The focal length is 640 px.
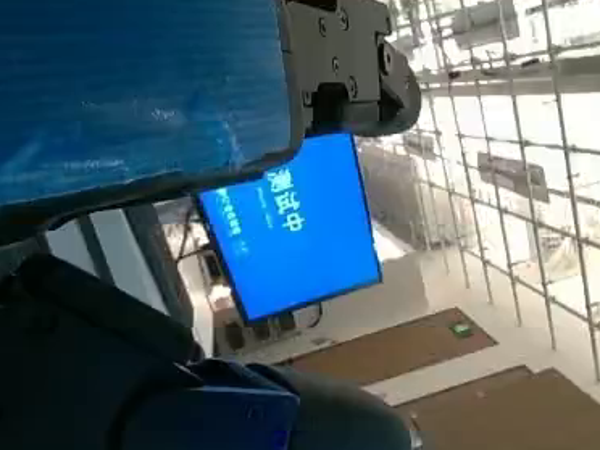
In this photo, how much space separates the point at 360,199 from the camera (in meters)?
1.409

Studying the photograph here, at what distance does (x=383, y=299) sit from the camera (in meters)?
4.866

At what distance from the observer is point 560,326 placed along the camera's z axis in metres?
4.139

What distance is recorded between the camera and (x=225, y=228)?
1.370m

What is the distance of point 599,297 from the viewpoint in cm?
377.5

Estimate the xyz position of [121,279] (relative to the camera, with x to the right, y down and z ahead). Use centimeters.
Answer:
(-31.7, 9.9, 112.6)

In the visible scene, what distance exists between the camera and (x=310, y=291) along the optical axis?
4.848ft

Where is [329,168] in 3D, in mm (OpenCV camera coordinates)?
(64, -118, 1367)

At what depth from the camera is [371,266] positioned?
1.485m

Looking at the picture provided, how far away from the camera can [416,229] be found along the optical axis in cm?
556.7

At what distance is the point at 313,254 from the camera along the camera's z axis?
4.728 feet
